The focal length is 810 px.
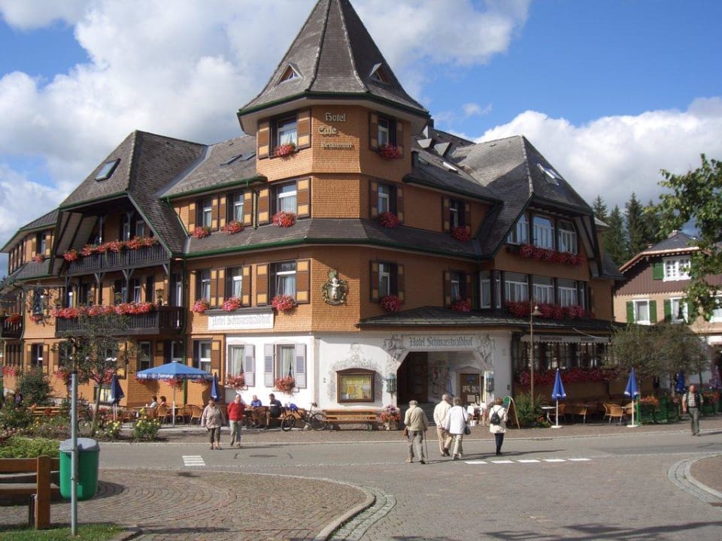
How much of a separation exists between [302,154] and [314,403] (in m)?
9.32

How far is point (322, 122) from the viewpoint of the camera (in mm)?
30484

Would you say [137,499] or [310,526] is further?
[137,499]

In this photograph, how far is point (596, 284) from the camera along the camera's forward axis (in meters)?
44.9

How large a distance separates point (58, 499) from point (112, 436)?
13.1m

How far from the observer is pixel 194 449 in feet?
75.9

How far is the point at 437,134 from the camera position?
44.6m

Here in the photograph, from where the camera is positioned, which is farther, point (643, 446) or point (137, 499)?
point (643, 446)

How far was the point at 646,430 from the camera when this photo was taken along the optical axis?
94.7 ft

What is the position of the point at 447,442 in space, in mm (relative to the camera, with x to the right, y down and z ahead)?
(2236, 4423, 20891)

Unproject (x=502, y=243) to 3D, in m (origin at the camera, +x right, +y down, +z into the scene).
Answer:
(6.03, -1.17, 34.69)

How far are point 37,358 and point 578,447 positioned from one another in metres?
32.5

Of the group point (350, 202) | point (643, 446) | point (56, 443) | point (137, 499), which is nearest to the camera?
point (137, 499)

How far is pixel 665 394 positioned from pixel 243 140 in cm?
2342

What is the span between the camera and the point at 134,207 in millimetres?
36844

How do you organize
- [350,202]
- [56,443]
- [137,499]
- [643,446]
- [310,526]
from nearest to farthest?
[310,526] → [137,499] → [56,443] → [643,446] → [350,202]

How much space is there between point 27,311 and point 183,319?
15.5 metres

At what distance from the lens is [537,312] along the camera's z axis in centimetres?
3006

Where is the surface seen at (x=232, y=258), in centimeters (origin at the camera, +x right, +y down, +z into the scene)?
(-526, -51, 3312)

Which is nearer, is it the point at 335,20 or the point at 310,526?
the point at 310,526

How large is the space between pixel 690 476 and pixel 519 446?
7.89 m

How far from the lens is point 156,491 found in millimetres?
13781

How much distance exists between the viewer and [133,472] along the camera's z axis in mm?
16469
